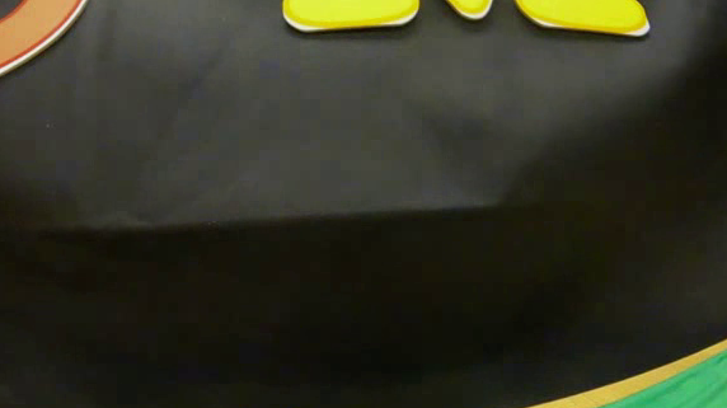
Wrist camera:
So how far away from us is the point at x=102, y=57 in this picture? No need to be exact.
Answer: 24 cm
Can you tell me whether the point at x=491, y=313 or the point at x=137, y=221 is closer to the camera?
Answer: the point at x=137, y=221
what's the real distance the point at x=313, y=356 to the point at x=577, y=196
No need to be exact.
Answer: 25 cm
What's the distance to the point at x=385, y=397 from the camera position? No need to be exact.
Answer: 28 cm
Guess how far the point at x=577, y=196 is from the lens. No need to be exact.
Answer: 30 cm
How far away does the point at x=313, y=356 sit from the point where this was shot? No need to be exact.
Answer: 27 cm
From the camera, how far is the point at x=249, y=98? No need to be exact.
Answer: 26 cm
